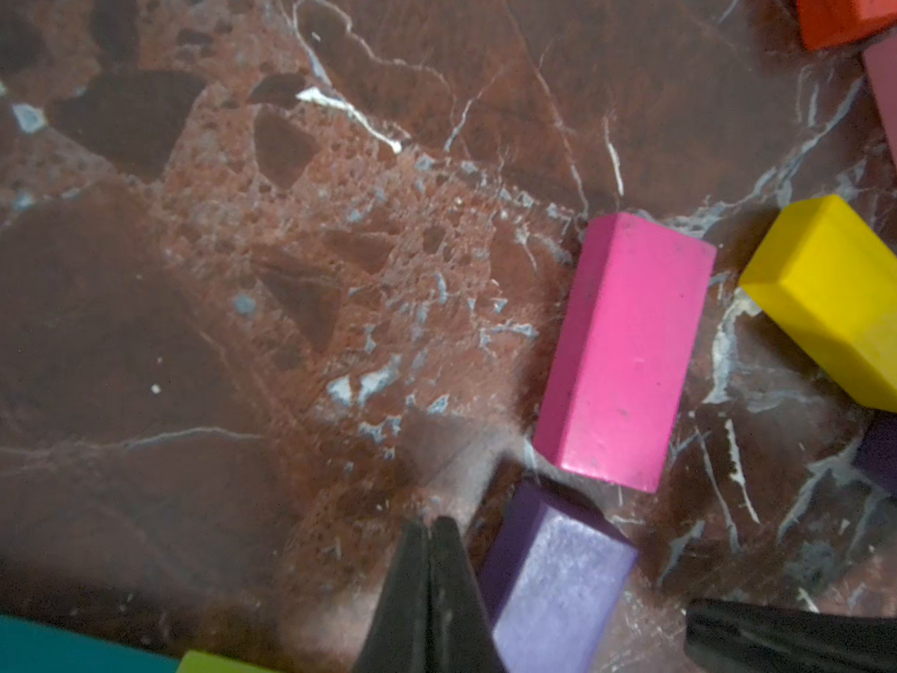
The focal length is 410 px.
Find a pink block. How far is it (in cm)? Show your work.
Pixel: (645, 268)
Opposite edges: (591, 477), (657, 225)
Size in the image = √((657 - 591)² + (477 - 225)²) = 260 px
Physical size ≈ 6.0 cm
Distance from the camera = focal length · physical size / size in the image = 410 · 6.0 / 260 = 9.5 cm
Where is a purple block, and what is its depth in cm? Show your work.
Pixel: (560, 560)
Opposite edges: (484, 562), (609, 616)
Size in the image = √((609 - 484)² + (616 - 562)²) = 136 px
Physical size ≈ 3.2 cm
Distance from the camera = focal length · physical size / size in the image = 410 · 3.2 / 136 = 9.6 cm
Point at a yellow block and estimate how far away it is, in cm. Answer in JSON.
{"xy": [826, 278], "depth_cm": 10.9}
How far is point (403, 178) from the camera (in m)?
0.103
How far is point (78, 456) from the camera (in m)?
0.092
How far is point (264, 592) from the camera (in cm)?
10.0
